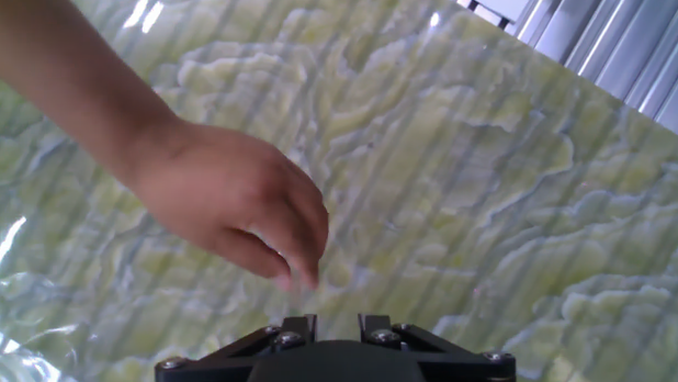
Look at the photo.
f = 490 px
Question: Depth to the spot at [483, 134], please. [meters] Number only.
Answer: 0.555

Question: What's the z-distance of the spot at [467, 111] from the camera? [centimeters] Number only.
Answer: 55.5

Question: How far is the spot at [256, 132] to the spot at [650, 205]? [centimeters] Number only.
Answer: 44.9

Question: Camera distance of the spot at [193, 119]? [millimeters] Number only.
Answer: 569

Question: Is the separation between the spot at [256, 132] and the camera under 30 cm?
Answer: no

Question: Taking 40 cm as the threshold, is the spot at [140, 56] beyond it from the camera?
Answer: yes

